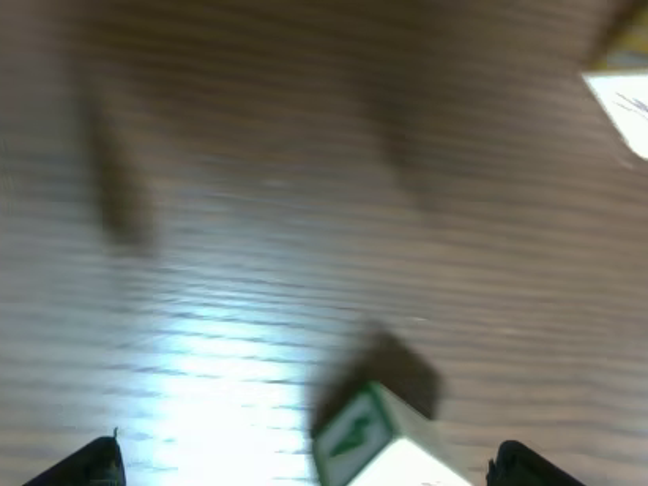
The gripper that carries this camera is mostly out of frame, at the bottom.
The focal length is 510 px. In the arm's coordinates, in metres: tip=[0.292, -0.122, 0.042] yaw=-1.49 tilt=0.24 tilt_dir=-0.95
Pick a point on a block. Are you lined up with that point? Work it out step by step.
Block: at (393, 482)
Where the gripper would land: (265, 342)
Error right in the image ≈ 0.030 m
Error up in the image ≈ -0.029 m
Image right, in the arm's axes = (cos(yaw), sin(yaw)) = (cos(-1.49), sin(-1.49)) = (0.081, -0.997)
Image up, in the arm's axes = (-sin(yaw), cos(yaw)) = (0.997, 0.081)
Move = error right * image right + error up * image up = 0.030 * (0.081, -0.997) + (-0.029) * (0.997, 0.081) = (-0.026, -0.032) m
Goal = tip + move = (0.292, -0.122) + (-0.026, -0.032) = (0.266, -0.154) m
Distance to move = sqrt((-0.026)^2 + (-0.032)^2) = 0.041 m
Lined up (within 0.02 m)? 0.041 >= 0.02, so no
